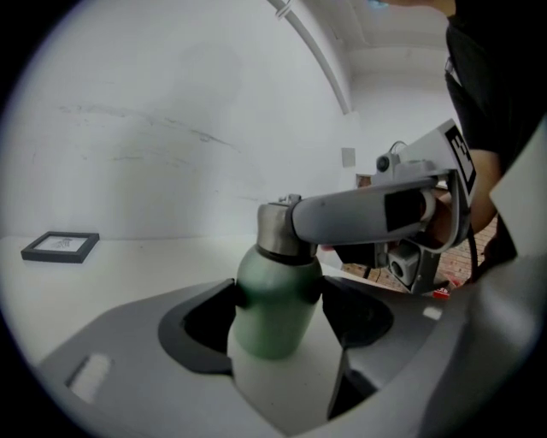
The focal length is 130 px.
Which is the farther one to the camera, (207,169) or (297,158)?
(297,158)

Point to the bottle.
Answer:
(275, 304)

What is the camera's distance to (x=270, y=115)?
1.416ft

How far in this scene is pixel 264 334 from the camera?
9.4 cm

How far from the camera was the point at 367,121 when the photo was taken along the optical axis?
1118 millimetres

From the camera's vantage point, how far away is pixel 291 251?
0.302 feet

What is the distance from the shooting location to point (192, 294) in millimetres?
70

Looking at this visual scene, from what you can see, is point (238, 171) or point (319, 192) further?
point (319, 192)

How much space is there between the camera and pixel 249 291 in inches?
3.63

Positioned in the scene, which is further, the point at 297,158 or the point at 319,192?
the point at 319,192

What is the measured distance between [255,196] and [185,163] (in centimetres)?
25.9

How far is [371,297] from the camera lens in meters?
0.063

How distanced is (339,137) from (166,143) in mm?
1434

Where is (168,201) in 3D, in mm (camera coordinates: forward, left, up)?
(261, 260, 42)

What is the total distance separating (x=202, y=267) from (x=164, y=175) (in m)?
0.231

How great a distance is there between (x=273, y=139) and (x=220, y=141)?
0.762ft

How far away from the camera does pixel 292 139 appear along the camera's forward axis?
1.856 feet

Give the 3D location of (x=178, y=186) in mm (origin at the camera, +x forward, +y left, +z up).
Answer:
(271, 241, 81)
